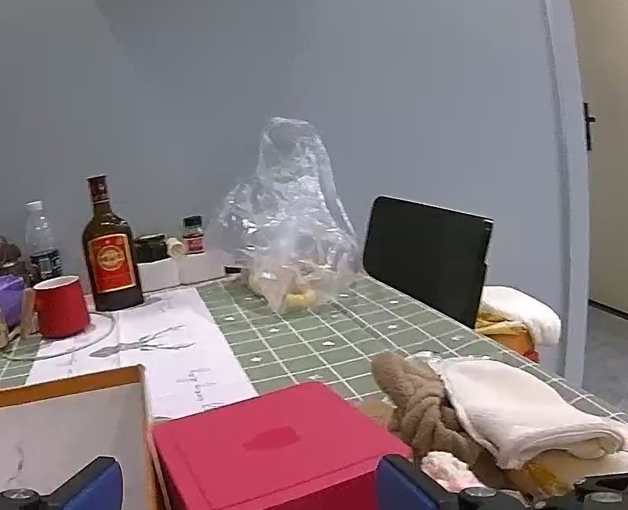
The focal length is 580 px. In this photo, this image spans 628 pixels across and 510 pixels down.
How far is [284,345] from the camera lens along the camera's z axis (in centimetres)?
77.5

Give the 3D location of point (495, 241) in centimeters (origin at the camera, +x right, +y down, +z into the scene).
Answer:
(49.1, -4.5, 152.8)

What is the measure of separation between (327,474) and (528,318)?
1.03m

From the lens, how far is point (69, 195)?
3.708ft

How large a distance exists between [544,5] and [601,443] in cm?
150.1

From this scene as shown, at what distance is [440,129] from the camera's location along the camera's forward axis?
4.634ft

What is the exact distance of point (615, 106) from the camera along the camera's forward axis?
101.18 inches

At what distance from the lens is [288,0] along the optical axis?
122.8 cm

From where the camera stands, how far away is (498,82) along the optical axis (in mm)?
1455

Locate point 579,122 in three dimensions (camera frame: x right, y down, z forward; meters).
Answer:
(0.794, -0.408, 1.578)

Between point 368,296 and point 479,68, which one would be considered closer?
point 368,296

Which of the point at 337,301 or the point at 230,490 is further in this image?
the point at 337,301

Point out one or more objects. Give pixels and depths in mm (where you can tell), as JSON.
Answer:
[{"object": "brown plush", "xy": [417, 408], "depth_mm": 370}, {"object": "orange box", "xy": [29, 401], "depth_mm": 421}, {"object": "clear plastic bag", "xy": [293, 230]}, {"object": "red box", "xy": [285, 478], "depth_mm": 268}, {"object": "red mug", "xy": [60, 308], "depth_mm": 883}, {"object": "brown bottle", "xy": [111, 261], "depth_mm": 1008}]

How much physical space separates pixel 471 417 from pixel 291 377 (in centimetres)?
34.3

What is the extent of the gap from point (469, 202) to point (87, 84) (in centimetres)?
96.3

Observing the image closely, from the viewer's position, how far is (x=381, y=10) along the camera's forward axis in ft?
4.30

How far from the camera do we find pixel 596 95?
2681mm

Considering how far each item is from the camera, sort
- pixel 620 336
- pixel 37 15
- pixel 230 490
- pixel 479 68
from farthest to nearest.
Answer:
pixel 620 336
pixel 479 68
pixel 37 15
pixel 230 490
